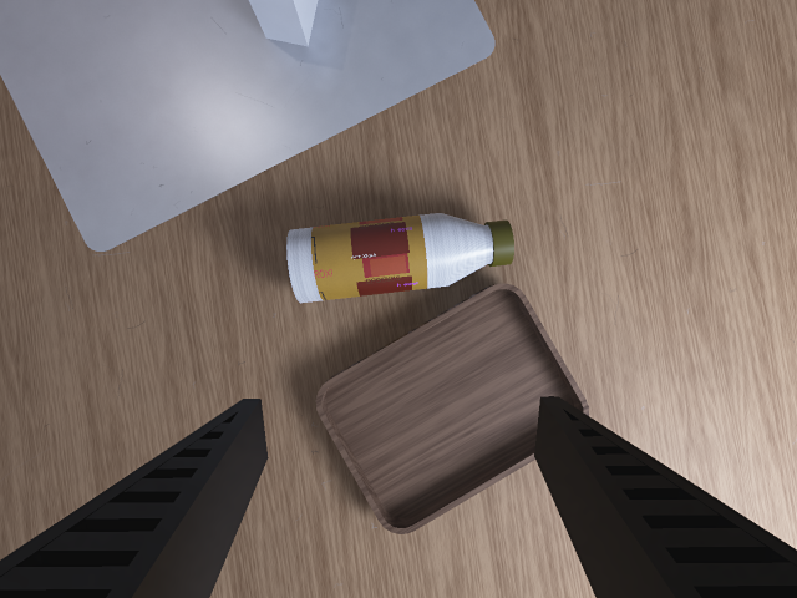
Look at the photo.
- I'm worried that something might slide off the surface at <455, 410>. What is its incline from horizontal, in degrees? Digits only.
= 0
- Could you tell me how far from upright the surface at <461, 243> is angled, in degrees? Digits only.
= 68
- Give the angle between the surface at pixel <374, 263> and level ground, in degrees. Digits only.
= 16
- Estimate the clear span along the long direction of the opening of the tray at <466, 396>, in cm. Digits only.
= 15.4
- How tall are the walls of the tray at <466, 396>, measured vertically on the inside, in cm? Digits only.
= 1.5
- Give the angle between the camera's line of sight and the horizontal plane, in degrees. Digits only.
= 88
